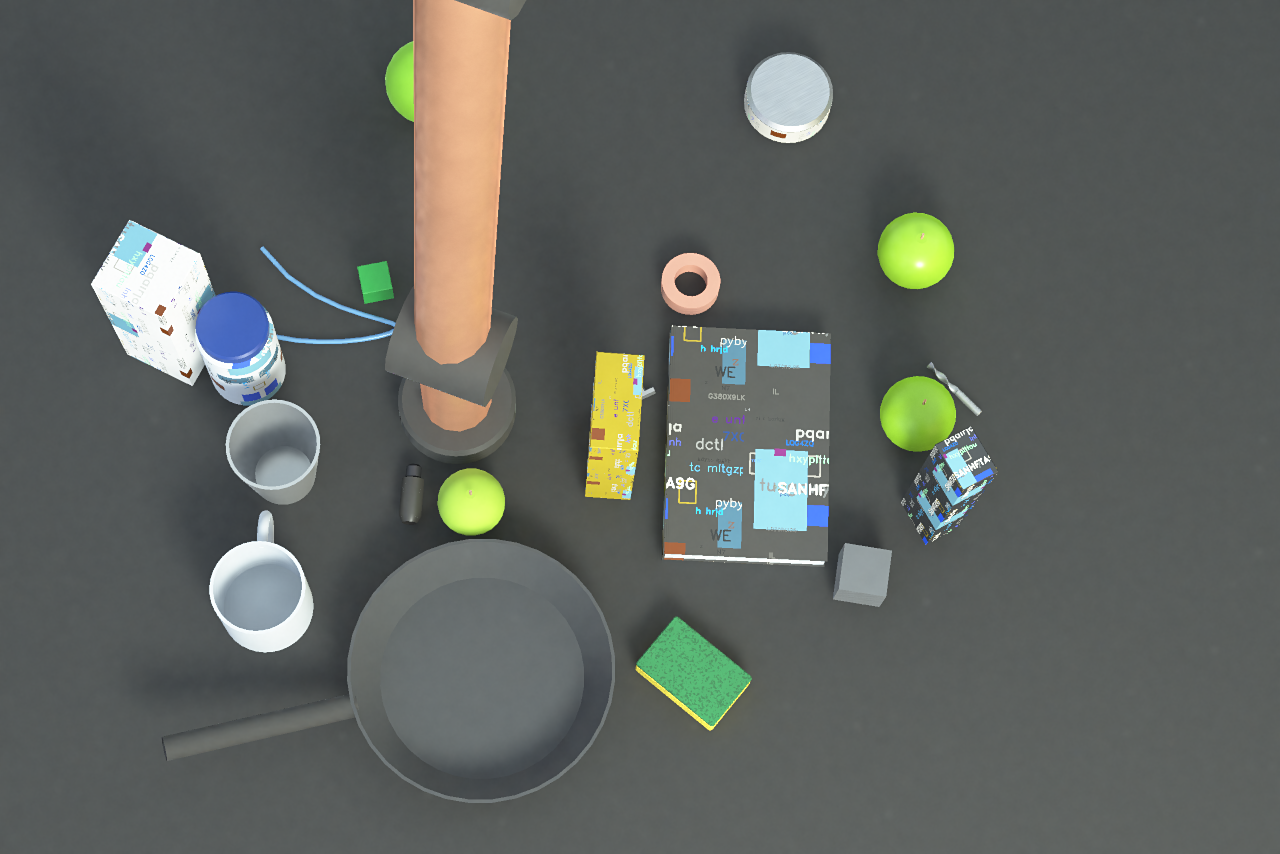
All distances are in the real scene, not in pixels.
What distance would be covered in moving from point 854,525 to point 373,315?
0.497 meters

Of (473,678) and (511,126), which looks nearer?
(473,678)

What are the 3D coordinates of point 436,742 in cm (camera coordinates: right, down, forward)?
(-18.4, 28.5, 212.5)

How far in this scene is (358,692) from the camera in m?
2.102

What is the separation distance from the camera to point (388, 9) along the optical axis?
91.90 inches

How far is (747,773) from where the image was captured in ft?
7.003

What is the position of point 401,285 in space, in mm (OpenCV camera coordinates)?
(-228, -135, 2252)

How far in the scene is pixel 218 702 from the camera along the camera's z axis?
6.990 feet

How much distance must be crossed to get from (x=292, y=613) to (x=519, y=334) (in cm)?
36.0

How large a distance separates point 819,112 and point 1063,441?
39.6cm

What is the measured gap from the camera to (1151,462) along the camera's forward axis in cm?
223.7

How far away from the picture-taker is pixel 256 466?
219.1cm

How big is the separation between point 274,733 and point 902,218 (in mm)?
757

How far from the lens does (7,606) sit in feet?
7.042

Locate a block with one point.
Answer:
[862, 575]

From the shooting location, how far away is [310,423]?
2.109m
